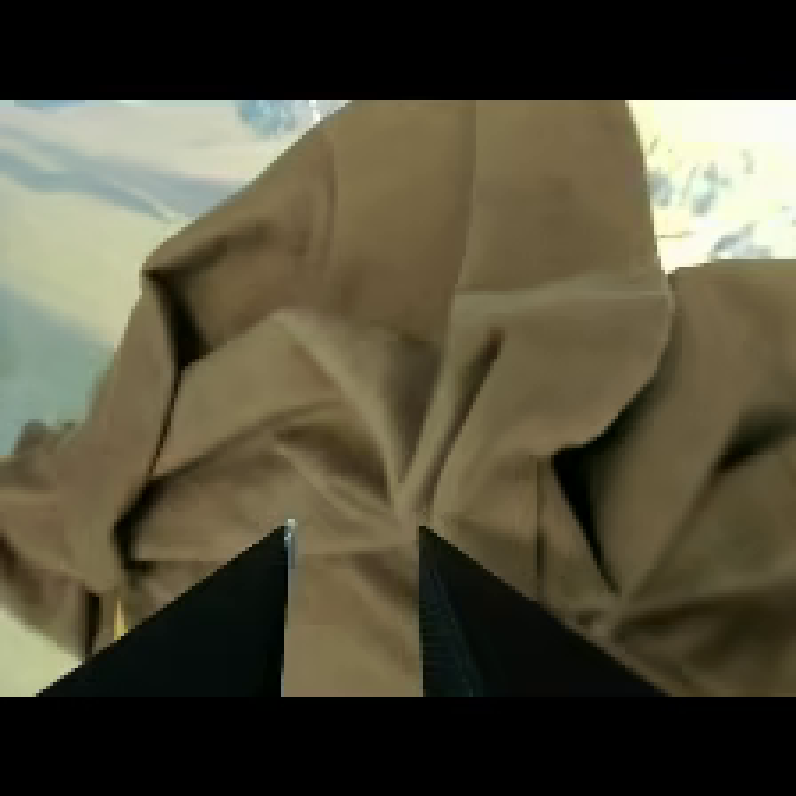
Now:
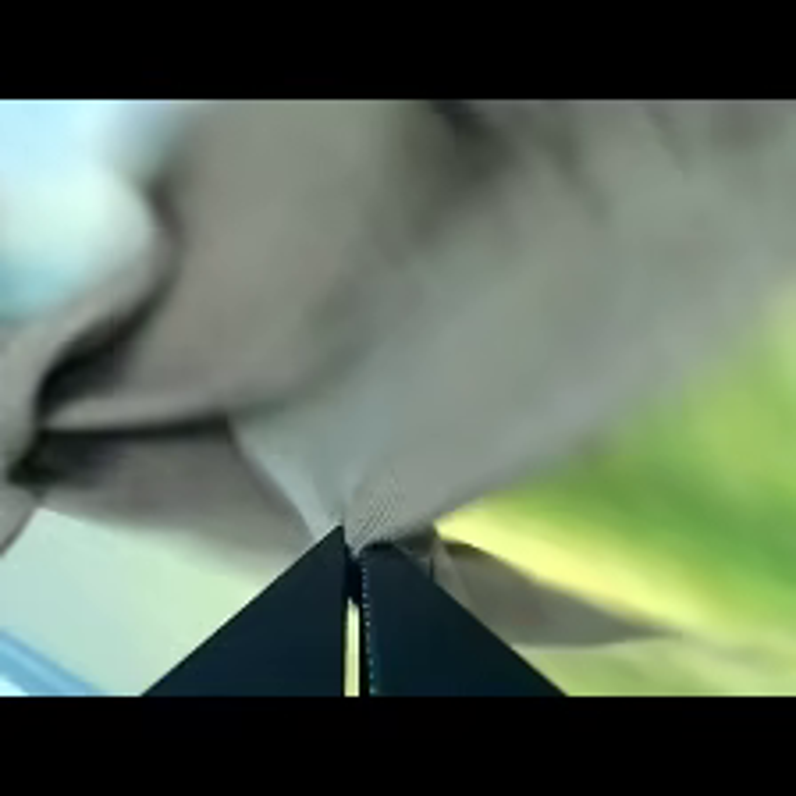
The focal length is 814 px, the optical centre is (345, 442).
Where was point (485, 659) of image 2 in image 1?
on the gripper
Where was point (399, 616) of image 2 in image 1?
on the gripper
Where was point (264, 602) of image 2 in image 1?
on the gripper
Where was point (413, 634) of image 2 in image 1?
on the gripper
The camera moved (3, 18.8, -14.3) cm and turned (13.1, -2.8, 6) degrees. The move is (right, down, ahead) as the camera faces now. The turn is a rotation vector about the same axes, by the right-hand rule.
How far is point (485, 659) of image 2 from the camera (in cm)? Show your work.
Match in image 1: it moves with the camera, so can't triangulate
Estimated depth ≈ 13.0 cm
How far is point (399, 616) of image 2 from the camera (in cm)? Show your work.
Match in image 1: it moves with the camera, so can't triangulate
Estimated depth ≈ 14.5 cm
